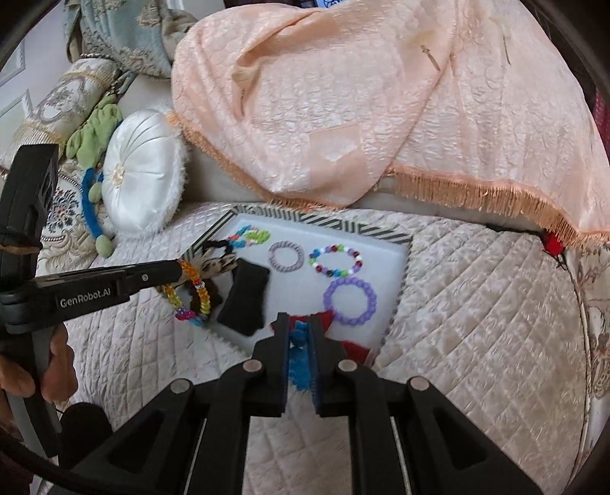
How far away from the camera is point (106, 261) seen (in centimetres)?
51.5

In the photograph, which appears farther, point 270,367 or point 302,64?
point 302,64

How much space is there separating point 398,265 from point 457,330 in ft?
0.39

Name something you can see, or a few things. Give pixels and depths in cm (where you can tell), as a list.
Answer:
- black case [244,300]: 26.9 cm
- blue beaded bracelet [299,356]

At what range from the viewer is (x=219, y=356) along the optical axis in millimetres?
258

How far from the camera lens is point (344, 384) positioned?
0.07m

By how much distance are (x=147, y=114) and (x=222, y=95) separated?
10.39 inches

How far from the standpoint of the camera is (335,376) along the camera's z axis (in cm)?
7.2

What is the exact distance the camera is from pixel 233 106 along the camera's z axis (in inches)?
14.71

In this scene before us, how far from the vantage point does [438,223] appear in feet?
1.11

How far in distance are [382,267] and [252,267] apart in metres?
0.17

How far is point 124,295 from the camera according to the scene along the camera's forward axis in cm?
10.6

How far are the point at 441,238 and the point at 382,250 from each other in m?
0.11

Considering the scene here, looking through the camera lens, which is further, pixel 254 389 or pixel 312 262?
pixel 312 262

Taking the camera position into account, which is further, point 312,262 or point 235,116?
point 235,116

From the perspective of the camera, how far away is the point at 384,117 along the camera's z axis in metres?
0.28

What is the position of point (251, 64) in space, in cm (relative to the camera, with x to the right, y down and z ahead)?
(-8.7, -39.2, 33.8)

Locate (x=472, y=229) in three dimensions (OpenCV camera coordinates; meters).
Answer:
(0.306, -0.053, 0.315)
